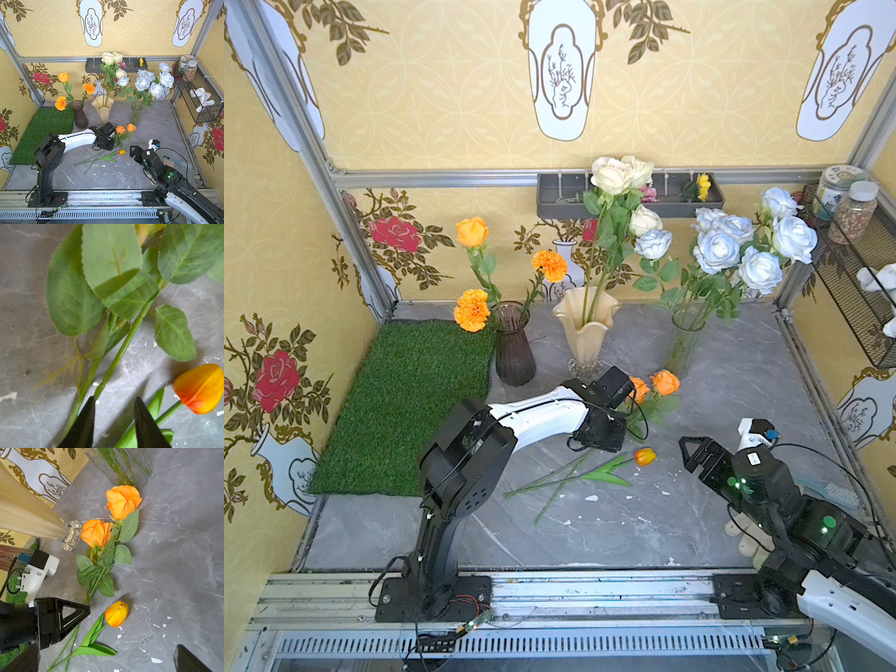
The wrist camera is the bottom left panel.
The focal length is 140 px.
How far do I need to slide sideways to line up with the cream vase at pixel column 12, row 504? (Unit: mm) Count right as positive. -187
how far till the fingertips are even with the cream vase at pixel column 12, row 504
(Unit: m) 0.242
